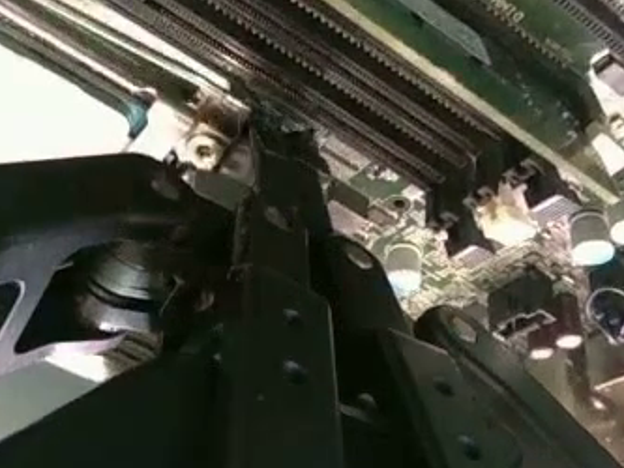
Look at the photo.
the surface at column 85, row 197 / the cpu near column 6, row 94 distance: 6 cm.
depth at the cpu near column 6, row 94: 15 cm.
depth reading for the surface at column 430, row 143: 15 cm.
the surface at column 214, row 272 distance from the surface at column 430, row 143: 6 cm.
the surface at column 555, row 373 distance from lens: 20 cm.
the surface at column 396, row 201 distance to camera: 17 cm.
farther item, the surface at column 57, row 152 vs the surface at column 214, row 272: The surface at column 57, row 152.
